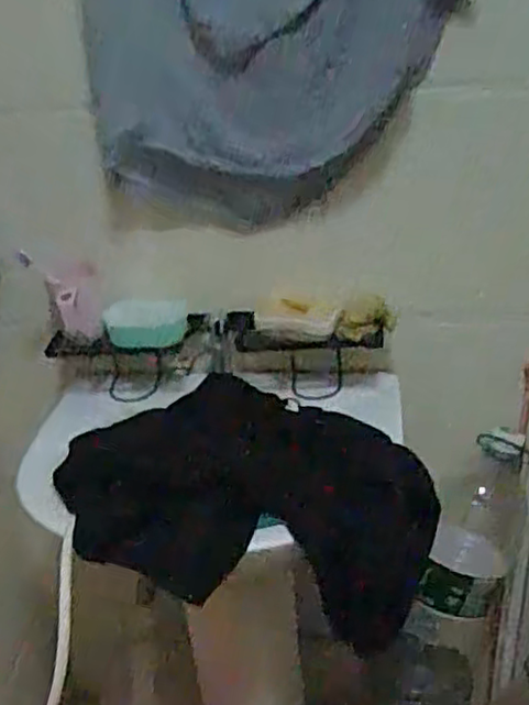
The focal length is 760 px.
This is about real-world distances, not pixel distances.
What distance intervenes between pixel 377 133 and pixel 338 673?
90.5 cm

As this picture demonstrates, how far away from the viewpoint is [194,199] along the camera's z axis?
1119 millimetres

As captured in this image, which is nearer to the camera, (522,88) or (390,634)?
(522,88)

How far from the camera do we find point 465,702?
1282 millimetres

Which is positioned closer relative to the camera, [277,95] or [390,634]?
[277,95]

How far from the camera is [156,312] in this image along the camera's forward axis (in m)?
1.148

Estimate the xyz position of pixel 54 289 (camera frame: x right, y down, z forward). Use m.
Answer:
(-0.301, -0.079, 1.123)

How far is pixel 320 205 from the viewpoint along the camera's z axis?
3.527ft

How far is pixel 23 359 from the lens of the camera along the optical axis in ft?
3.853

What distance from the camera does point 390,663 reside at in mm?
1285

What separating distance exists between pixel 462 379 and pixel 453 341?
7.4 centimetres

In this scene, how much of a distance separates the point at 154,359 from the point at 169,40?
412 mm

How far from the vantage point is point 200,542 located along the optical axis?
1049mm

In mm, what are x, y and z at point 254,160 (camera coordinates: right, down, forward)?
(-14, -231, 1037)

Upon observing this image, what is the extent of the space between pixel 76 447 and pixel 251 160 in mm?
433

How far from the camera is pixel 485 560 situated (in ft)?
3.808

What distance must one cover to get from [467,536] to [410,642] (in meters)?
0.224

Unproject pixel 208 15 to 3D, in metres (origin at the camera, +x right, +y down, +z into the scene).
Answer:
(-0.063, -0.356, 0.931)

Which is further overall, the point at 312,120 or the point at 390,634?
the point at 390,634

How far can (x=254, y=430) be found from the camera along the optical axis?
40.76 inches

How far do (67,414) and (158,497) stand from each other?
0.776 feet
